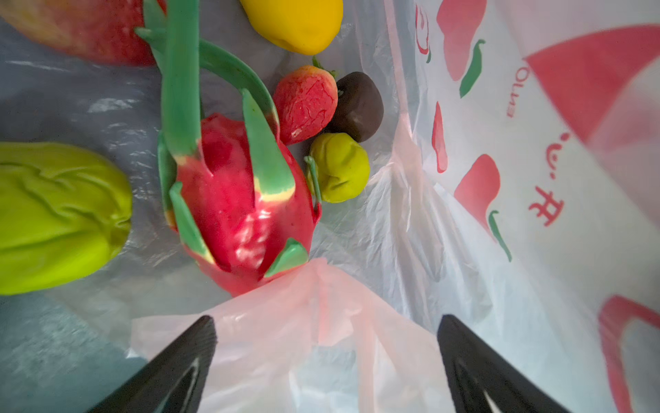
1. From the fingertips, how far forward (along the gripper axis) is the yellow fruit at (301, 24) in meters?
approximately 0.134 m
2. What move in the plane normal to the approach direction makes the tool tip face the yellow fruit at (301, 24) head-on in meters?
left 0.018 m; up 0.118 m
